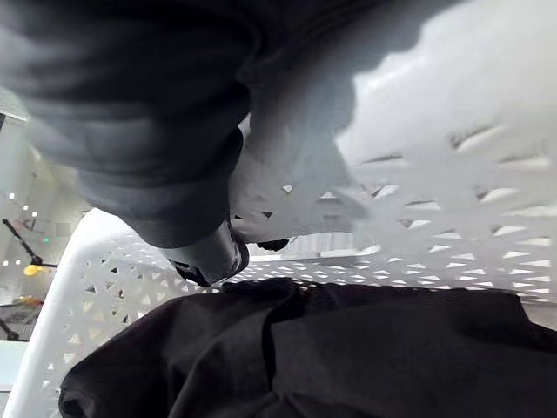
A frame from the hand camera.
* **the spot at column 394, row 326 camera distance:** 5.0 inches.
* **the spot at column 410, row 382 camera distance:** 4.4 inches.
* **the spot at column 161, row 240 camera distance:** 2.8 inches.
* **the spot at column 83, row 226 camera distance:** 6.9 inches.
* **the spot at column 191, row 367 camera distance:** 5.4 inches.
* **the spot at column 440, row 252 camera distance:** 4.0 inches.
